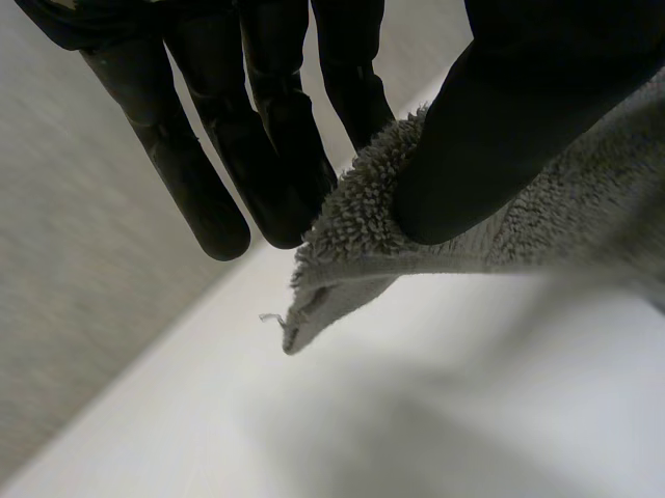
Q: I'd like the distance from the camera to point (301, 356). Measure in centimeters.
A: Approximately 31.4 centimeters
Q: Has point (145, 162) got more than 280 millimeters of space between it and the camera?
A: Yes
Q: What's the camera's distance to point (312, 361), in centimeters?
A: Approximately 30.0 centimeters
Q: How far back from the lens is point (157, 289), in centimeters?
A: Approximately 54.9 centimeters
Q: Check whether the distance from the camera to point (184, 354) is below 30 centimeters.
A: No
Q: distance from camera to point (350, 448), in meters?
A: Approximately 0.220 meters
